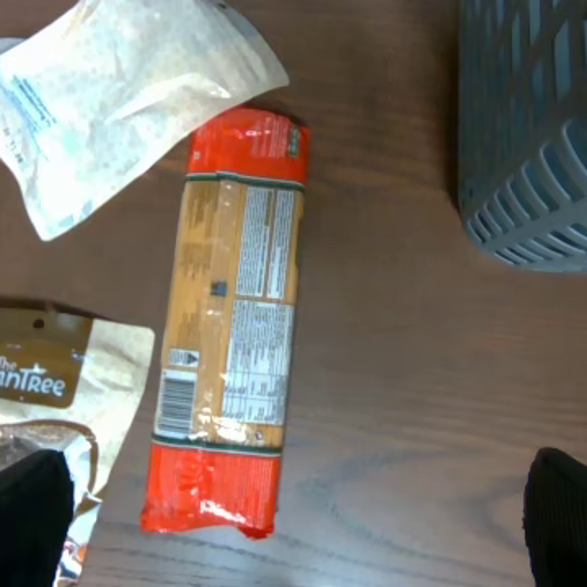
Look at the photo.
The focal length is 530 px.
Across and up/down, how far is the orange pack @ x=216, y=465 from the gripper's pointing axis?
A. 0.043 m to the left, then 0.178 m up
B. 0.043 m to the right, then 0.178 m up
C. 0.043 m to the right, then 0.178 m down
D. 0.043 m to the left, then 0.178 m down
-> D. 0.043 m to the left, then 0.178 m down
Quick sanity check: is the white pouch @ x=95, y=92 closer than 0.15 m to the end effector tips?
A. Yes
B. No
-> B. No
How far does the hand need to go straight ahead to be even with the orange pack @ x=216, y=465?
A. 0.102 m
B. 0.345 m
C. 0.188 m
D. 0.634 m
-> C. 0.188 m
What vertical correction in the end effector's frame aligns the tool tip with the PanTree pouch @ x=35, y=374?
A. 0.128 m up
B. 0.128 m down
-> B. 0.128 m down
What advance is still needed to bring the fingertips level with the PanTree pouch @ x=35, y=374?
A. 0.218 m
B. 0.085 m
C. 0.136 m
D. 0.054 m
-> A. 0.218 m
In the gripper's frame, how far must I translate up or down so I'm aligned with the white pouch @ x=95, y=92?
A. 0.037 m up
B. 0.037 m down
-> A. 0.037 m up
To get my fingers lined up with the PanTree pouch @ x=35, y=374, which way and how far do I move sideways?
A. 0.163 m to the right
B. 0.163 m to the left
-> B. 0.163 m to the left
